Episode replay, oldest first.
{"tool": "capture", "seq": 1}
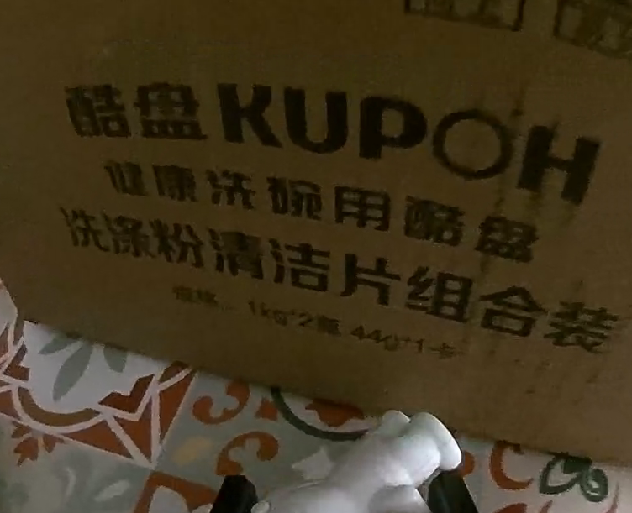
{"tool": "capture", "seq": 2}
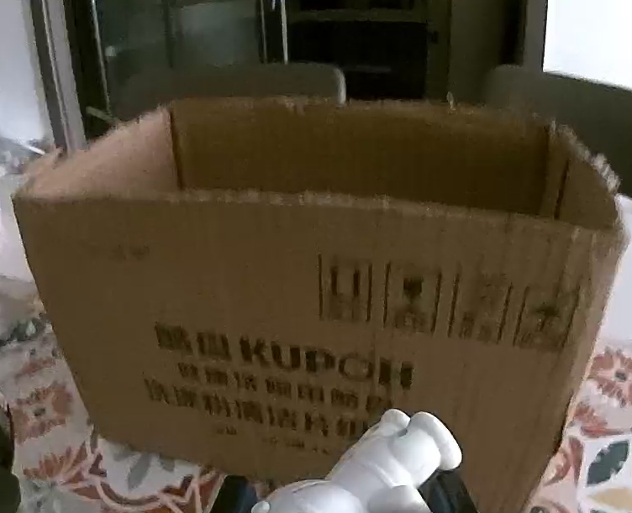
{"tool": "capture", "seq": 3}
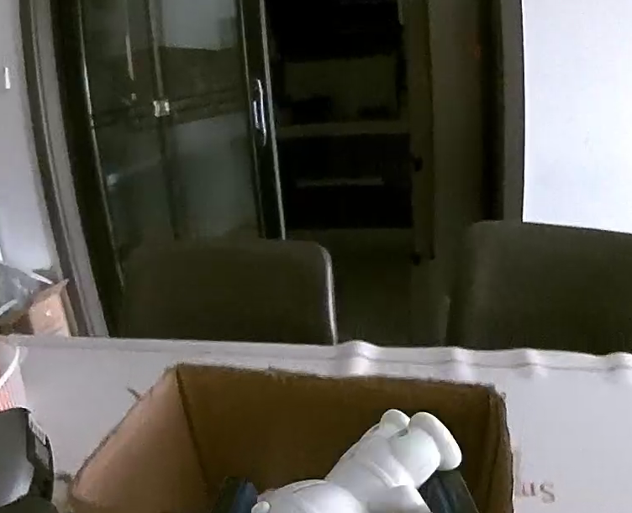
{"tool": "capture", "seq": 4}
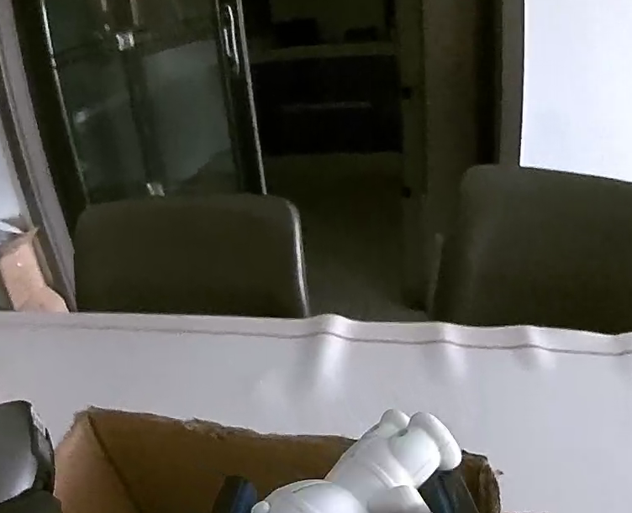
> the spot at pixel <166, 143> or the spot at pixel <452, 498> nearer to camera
spot at pixel <452, 498>
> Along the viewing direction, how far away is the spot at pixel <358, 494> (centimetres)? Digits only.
9.8
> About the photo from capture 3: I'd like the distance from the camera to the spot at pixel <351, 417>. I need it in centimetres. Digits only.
33.7
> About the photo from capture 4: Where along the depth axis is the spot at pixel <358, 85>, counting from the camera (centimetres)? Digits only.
266.0
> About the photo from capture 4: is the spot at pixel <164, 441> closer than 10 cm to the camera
No
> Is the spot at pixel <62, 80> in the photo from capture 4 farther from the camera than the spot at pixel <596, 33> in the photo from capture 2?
Yes
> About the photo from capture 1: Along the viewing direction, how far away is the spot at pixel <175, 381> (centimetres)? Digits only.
15.8
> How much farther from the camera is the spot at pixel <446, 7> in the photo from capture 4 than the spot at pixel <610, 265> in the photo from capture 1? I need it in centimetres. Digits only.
123.3
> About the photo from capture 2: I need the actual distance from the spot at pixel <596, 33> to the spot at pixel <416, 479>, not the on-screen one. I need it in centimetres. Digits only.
141.5
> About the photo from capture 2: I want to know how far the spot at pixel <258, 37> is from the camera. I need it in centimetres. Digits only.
148.6
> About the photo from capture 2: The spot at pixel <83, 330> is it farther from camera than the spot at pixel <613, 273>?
Yes
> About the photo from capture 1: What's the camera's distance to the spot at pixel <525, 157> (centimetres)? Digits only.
7.8
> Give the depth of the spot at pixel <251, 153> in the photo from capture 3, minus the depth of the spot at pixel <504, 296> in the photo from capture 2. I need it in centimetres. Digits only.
145.7
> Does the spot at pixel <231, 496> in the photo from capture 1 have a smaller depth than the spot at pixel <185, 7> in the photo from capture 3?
Yes
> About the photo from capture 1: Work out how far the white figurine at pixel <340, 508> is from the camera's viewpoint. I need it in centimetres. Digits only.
9.3
